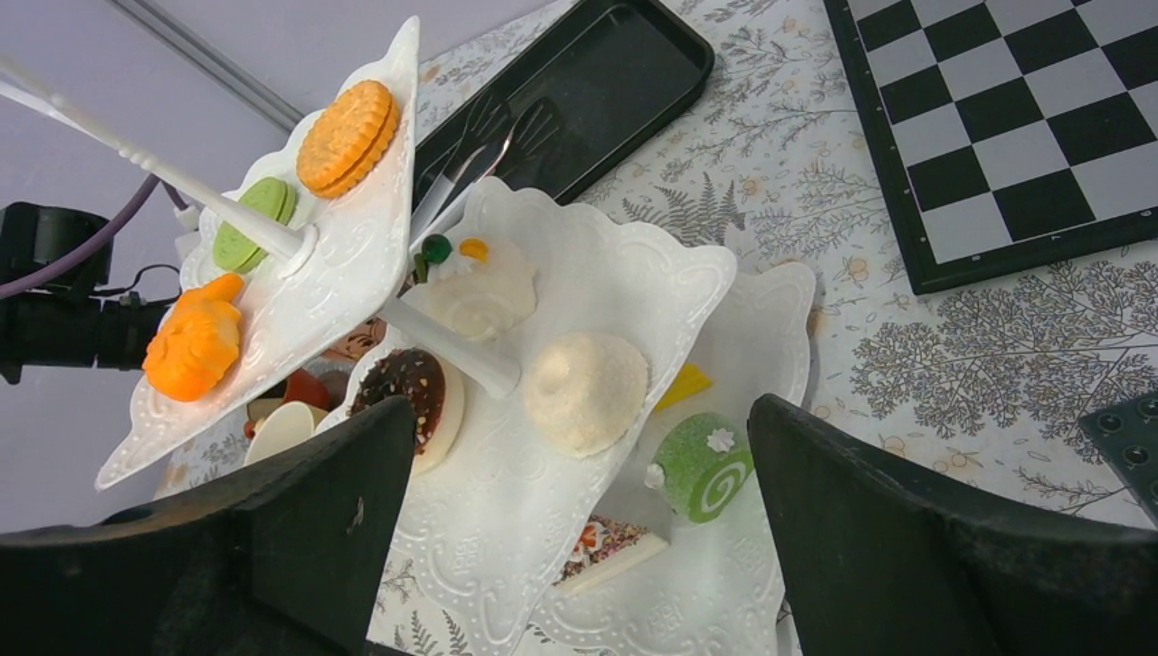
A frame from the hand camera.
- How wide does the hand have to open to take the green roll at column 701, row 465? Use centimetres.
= 5.4
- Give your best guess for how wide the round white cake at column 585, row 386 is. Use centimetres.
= 5.2
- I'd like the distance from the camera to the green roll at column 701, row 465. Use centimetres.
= 31.9
